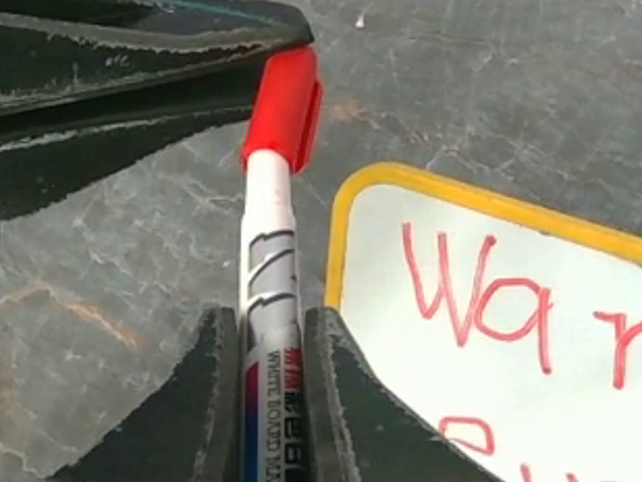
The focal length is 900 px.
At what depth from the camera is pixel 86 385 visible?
18.76 inches

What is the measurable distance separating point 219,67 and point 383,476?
135mm

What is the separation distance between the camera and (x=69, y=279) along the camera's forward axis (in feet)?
1.65

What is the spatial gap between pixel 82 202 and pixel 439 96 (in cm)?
21.4

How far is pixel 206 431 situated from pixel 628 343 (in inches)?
7.63

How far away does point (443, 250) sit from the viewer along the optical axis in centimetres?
27.6

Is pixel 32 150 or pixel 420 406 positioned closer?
pixel 32 150

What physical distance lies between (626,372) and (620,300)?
0.076 feet

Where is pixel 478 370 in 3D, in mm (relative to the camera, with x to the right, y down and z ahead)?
(50, 41, 288)

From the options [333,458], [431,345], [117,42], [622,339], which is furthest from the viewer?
[431,345]

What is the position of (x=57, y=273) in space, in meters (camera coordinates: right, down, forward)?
(-0.151, 0.018, 0.508)

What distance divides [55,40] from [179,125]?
3.5 centimetres

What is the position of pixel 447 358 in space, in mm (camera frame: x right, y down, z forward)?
(41, 38, 293)

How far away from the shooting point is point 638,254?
0.24m

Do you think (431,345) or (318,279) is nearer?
(431,345)

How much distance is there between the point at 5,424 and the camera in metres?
0.48

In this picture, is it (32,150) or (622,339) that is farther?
(622,339)

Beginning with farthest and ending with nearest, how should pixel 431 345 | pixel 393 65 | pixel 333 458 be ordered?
pixel 393 65 → pixel 431 345 → pixel 333 458

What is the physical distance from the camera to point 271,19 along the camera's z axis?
199 millimetres

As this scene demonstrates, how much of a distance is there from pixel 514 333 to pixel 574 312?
0.02m

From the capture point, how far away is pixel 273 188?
0.17 meters

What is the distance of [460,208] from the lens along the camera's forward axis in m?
0.27

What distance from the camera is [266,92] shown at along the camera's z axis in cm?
19.0
